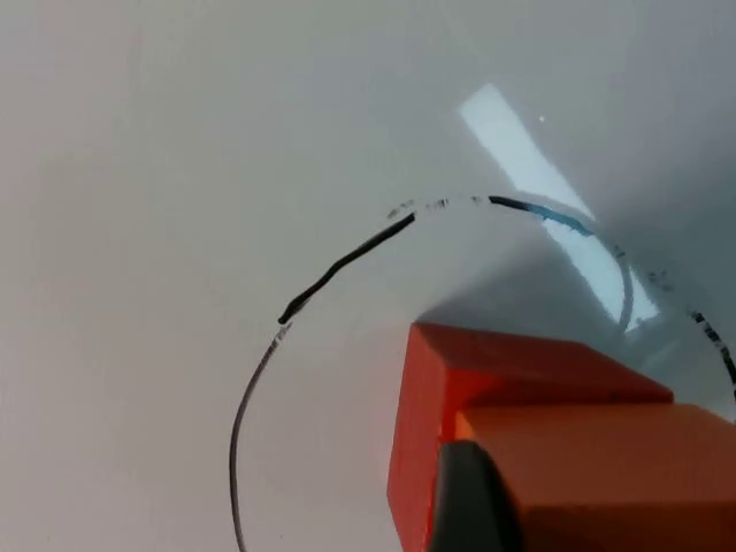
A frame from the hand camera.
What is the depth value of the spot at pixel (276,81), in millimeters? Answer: 185 mm
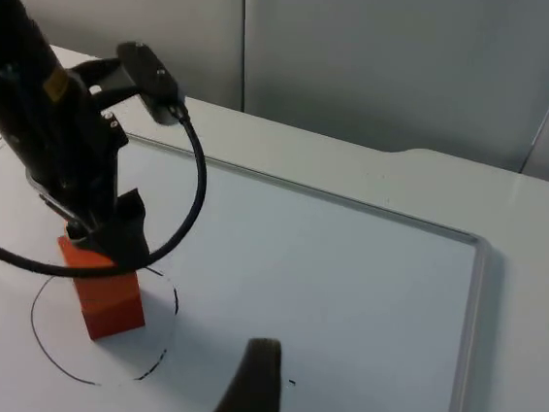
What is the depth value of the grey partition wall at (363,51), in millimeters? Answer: 753 mm
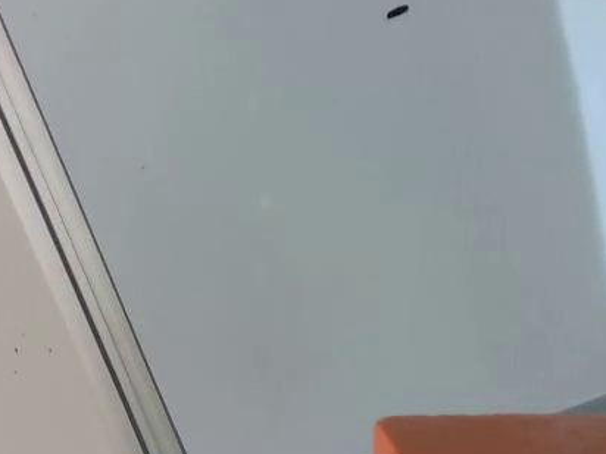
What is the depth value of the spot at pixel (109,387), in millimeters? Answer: 264 mm
